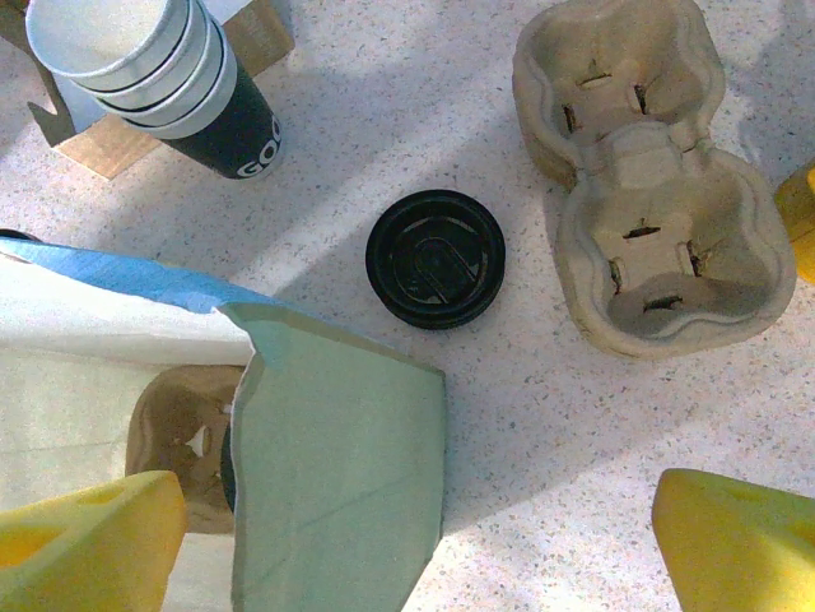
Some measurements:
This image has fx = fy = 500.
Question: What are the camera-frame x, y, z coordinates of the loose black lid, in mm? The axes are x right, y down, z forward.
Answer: (18, -35, 337)

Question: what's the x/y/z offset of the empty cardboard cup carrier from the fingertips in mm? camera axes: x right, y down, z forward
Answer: (128, -106, 173)

